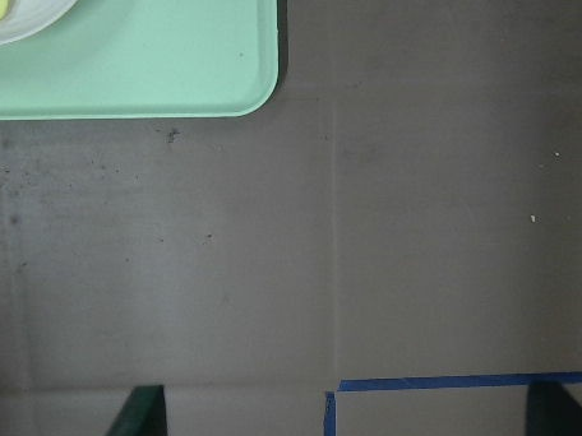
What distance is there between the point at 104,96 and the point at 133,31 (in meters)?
0.052

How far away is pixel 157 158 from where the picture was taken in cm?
44.5

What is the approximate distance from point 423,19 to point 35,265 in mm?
347

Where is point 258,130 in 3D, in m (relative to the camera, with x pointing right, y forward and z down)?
(-0.024, 0.441, -0.065)

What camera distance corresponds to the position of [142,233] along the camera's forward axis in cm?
45.8

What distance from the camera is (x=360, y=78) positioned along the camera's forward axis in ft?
1.420

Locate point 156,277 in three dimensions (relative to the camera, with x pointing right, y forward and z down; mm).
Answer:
(-105, 466, 46)

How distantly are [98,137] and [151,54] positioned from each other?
0.073 meters

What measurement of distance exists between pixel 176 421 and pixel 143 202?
0.184 m

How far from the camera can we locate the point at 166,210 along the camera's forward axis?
454mm

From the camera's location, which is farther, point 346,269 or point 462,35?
point 346,269

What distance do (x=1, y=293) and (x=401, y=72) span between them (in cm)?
35.0

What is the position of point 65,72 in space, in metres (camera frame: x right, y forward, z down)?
(-0.164, 0.428, -0.106)

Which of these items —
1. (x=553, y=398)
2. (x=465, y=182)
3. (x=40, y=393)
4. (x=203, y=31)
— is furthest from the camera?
(x=40, y=393)

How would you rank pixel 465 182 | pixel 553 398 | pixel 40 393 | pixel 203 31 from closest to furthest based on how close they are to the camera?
pixel 553 398 < pixel 203 31 < pixel 465 182 < pixel 40 393

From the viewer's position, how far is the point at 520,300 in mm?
475

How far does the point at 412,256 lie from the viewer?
0.466 m

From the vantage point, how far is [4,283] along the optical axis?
0.465 metres

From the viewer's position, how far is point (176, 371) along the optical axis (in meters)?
0.484

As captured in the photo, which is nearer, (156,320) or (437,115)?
(437,115)

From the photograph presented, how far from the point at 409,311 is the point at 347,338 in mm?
53

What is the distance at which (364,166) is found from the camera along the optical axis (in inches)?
17.65

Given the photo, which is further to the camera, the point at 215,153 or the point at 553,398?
the point at 215,153
